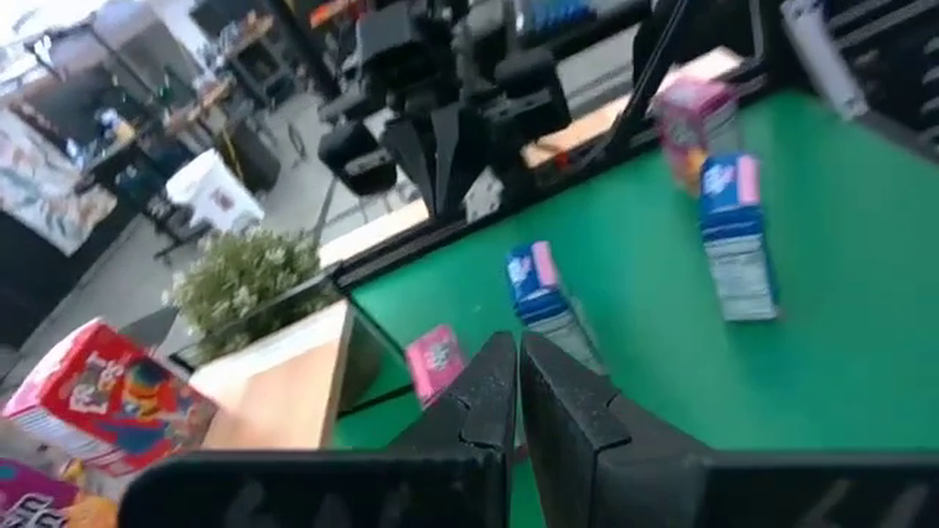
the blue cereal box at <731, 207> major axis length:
5.4 inches
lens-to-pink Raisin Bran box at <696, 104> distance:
17.3 inches
